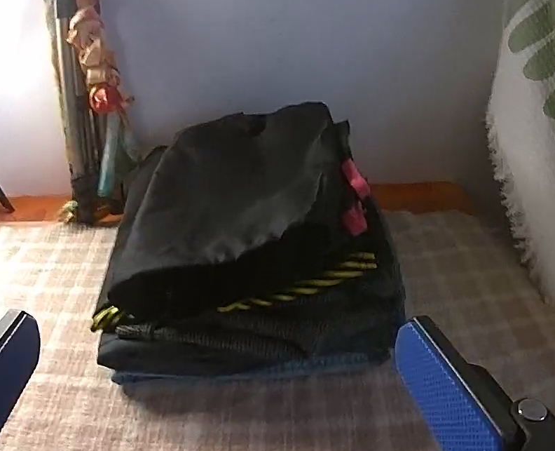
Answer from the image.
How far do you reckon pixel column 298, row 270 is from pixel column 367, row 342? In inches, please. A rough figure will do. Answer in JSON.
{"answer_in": 3}
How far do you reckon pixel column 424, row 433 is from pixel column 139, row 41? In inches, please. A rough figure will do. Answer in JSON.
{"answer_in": 20}
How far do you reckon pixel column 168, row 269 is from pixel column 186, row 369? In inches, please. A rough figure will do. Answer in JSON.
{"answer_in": 4}
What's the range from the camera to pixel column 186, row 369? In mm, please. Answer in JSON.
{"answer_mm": 315}
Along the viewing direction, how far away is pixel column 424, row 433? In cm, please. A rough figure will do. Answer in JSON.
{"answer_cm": 30}
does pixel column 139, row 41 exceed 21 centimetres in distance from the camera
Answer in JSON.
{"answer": true}
